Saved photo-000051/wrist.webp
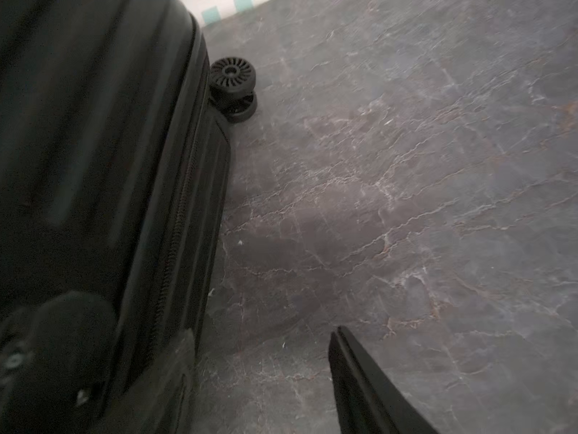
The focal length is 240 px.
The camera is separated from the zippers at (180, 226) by 156 millimeters.
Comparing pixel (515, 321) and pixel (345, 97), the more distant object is pixel (345, 97).
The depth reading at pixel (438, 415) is 159 millimeters.
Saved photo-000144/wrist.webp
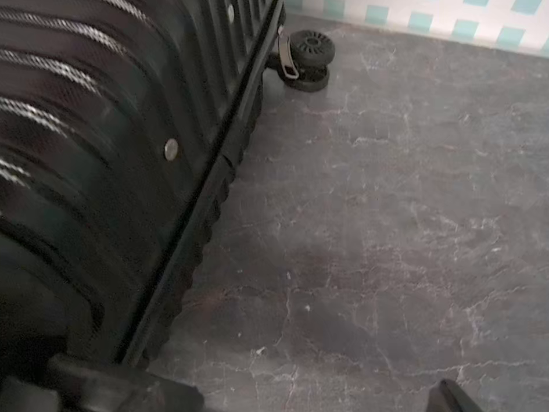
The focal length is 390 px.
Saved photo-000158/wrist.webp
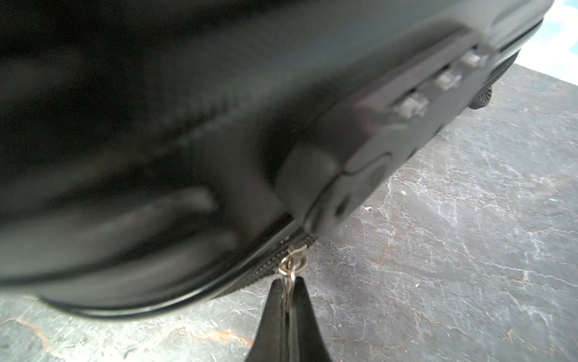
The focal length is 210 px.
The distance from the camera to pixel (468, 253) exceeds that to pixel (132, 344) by 52 millimeters.
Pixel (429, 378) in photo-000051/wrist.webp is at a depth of 166 millimeters.
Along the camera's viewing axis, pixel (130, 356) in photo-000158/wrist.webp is 149 millimeters out.
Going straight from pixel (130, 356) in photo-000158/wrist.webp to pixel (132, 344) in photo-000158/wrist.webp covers 7 millimeters.
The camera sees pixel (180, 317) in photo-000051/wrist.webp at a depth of 151 millimeters.
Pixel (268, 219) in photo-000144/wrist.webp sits 361 millimeters from the camera.
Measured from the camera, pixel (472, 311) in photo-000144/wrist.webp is 315 millimeters away.
